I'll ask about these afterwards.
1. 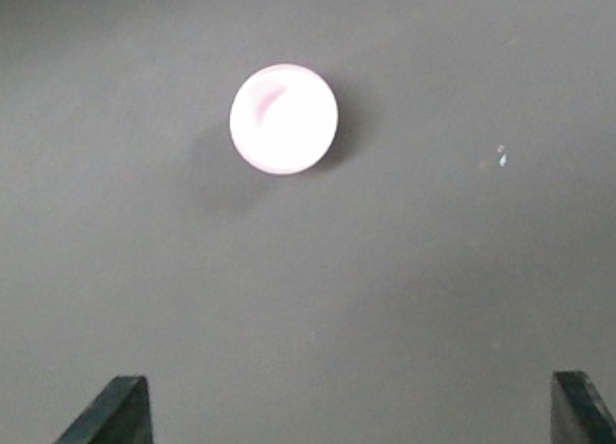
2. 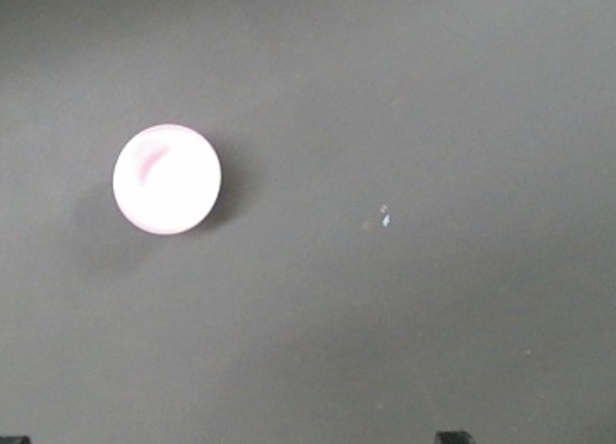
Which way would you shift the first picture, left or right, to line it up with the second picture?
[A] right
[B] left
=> B
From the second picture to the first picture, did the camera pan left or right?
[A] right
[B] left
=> B
